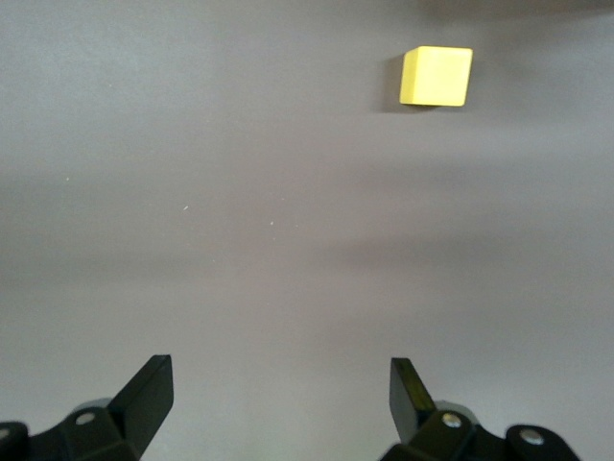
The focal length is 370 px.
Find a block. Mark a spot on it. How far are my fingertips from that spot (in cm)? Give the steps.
Where the fingertips would meet: pixel (284, 367), depth ≈ 16.4 cm
Block: pixel (436, 71), depth ≈ 33.7 cm
Ahead = object depth - fingertip depth = 33.7 - 16.4 = 17.3 cm
Right of the fingertips ≈ 12.6 cm
Down from the fingertips ≈ -20.6 cm
Total distance = √(ahead² + right² + down²) = √(17.3² + 12.6² + (-20.6)²) = 29.7 cm
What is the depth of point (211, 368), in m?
0.49
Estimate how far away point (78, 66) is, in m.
0.37
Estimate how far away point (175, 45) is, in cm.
36.8
